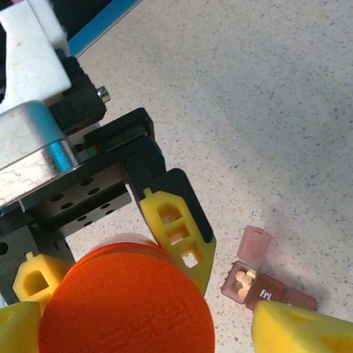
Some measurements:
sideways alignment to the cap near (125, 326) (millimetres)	left by 6
